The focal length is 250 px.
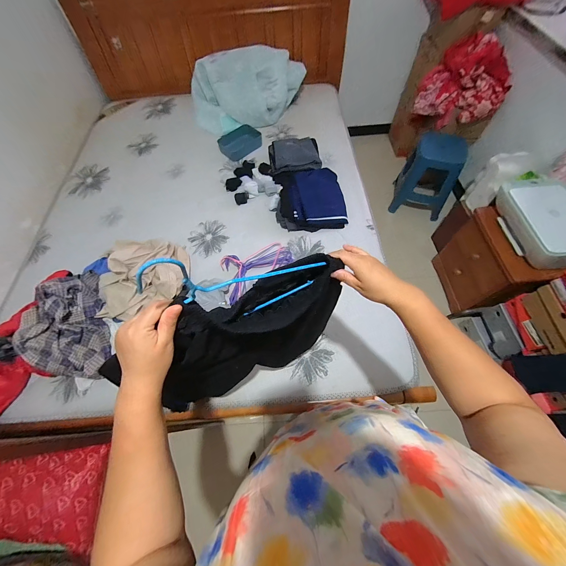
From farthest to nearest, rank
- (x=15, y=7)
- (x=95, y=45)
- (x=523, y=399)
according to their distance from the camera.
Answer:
1. (x=95, y=45)
2. (x=15, y=7)
3. (x=523, y=399)

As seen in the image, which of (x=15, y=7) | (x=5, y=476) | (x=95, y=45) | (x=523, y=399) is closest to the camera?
(x=523, y=399)

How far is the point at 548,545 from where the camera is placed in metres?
0.16

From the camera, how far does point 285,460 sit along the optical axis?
0.970ft

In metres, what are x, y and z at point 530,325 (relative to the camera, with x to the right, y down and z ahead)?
(1.053, 0.179, 1.043)

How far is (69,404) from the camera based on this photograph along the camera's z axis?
91.3cm

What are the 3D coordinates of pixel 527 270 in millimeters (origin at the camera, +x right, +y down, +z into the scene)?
(1023, -54, 1029)

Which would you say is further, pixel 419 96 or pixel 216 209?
pixel 419 96

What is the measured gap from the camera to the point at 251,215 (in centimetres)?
129.4

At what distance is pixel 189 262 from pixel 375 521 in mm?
1140

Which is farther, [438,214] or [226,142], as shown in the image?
[438,214]

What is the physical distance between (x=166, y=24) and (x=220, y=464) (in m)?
2.54

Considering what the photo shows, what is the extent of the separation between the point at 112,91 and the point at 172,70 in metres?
0.44

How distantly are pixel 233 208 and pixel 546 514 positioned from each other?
4.440 feet

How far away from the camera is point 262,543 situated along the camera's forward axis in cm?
22.2

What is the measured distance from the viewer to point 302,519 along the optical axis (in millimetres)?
230

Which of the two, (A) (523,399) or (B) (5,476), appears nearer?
(A) (523,399)

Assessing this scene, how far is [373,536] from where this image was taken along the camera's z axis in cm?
18.9

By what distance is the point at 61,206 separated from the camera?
133.4 cm

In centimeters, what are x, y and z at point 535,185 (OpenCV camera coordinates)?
(109.7, -42.5, 106.8)

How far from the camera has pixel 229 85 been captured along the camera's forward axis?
1493 mm

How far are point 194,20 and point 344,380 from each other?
7.255ft

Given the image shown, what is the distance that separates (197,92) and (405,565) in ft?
7.22
